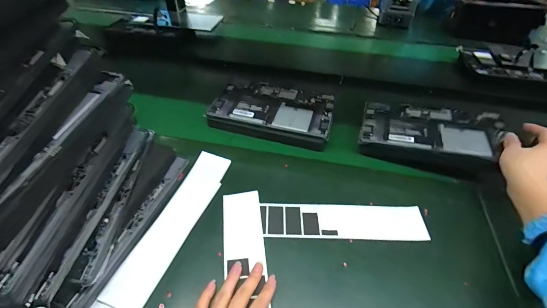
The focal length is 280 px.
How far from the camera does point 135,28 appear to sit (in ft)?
3.044

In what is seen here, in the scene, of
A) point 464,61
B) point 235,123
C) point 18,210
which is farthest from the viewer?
point 464,61

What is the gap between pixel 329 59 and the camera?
1184 mm

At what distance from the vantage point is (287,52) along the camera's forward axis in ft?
3.807

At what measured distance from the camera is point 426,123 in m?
0.562

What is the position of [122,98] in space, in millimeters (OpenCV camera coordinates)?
(-190, -69, 357)

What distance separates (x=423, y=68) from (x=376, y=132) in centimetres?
65.9

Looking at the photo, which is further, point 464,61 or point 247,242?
point 464,61

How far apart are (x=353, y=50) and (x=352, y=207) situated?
0.857 meters

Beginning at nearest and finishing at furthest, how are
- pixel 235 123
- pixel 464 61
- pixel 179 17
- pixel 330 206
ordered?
pixel 330 206
pixel 235 123
pixel 464 61
pixel 179 17

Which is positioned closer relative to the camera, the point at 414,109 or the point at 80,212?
the point at 80,212

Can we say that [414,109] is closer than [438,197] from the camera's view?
No

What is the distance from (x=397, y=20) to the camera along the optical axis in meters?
1.017

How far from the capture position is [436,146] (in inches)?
19.68

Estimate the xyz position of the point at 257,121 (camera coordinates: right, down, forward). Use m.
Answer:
(-0.034, -0.067, 0.581)

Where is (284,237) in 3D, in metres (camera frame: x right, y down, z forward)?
(0.016, 0.123, 0.422)

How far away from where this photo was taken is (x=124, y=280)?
36.6 cm

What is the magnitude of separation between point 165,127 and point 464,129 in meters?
0.573

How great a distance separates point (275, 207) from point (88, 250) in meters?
0.255

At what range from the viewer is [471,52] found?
33.13 inches

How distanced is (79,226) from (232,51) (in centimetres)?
86.3

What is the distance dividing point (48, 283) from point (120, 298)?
0.083 metres

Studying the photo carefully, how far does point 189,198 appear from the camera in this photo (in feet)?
1.509
